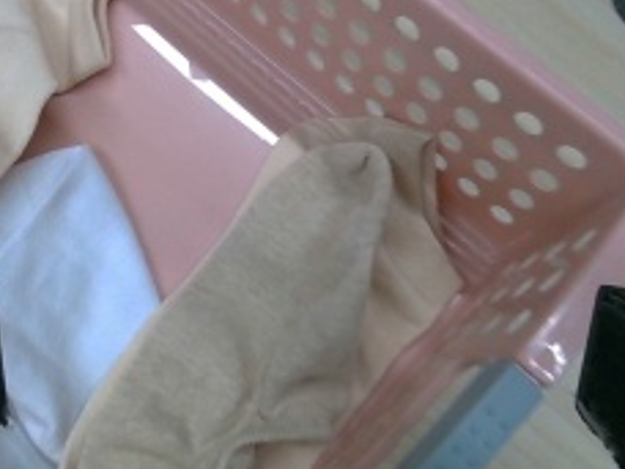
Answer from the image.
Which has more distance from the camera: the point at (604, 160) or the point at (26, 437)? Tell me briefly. The point at (26, 437) is the farther one.
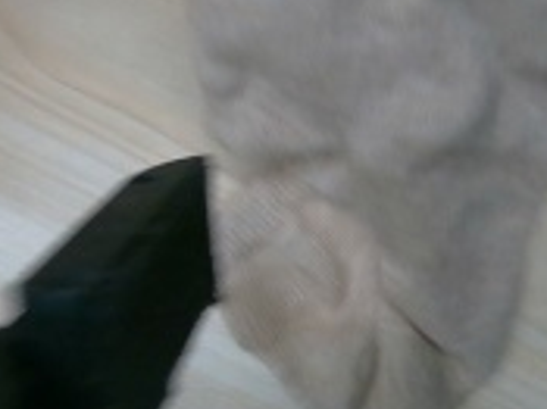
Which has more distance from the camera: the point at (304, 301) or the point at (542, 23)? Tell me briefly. The point at (304, 301) is the farther one.
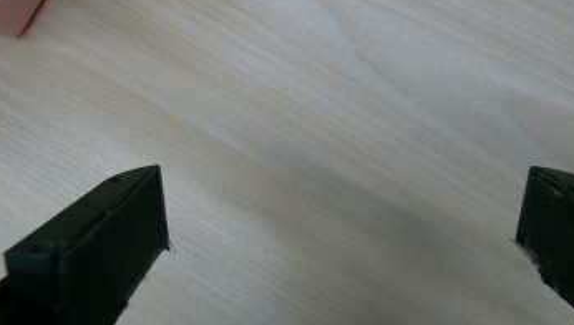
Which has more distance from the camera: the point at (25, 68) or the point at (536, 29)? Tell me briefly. The point at (25, 68) is the farther one.
